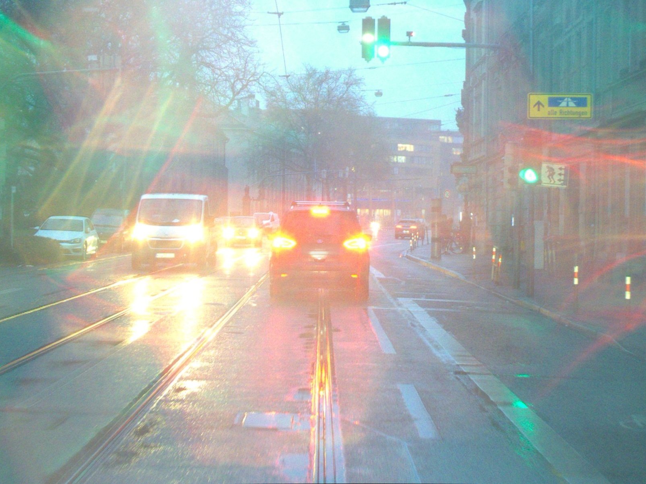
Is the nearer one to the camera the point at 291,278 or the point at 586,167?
the point at 291,278

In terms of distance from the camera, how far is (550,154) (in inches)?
1347

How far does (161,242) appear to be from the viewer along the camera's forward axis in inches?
1510

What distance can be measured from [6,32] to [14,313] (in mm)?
32236

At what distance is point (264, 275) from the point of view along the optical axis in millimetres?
24529

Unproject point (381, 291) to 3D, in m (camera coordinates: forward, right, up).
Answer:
(24.60, 1.04, -0.88)

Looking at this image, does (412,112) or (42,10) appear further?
(42,10)

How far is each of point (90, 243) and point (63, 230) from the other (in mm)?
1142

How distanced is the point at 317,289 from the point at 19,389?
42.6ft

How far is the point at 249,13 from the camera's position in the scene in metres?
48.7

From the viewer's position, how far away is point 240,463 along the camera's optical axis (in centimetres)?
867

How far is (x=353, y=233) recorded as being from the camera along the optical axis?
24522mm

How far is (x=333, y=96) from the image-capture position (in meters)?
28.8

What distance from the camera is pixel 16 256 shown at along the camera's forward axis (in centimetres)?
3865

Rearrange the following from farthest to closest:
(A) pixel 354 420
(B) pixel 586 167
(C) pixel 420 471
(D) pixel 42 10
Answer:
(D) pixel 42 10 → (B) pixel 586 167 → (A) pixel 354 420 → (C) pixel 420 471

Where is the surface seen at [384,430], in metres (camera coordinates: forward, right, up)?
(10.05, 0.44, -1.36)

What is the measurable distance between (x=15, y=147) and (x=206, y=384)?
25.1 m

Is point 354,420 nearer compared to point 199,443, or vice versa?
point 199,443

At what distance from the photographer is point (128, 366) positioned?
13.8 metres

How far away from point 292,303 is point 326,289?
672mm

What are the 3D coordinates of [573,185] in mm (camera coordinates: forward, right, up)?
(34163, 6196, 1381)

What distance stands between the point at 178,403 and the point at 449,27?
18.6m

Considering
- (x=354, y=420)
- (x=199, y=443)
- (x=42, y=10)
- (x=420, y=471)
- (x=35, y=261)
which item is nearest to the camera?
(x=420, y=471)
